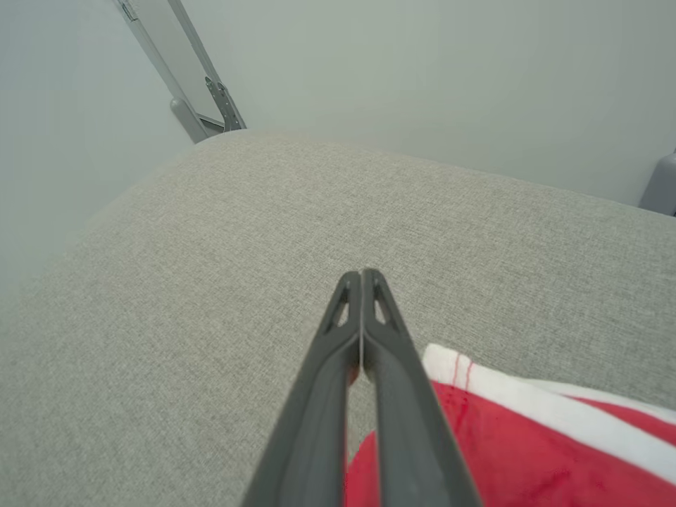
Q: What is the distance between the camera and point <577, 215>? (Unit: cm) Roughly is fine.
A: Approx. 22cm
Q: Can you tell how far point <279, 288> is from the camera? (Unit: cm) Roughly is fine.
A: Approx. 23cm
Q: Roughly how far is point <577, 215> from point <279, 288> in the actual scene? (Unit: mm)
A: Approx. 202mm
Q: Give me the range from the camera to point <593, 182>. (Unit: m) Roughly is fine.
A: Approx. 0.48m
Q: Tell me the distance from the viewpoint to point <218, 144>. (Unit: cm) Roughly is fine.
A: Approx. 44cm
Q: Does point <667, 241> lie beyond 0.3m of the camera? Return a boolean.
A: False
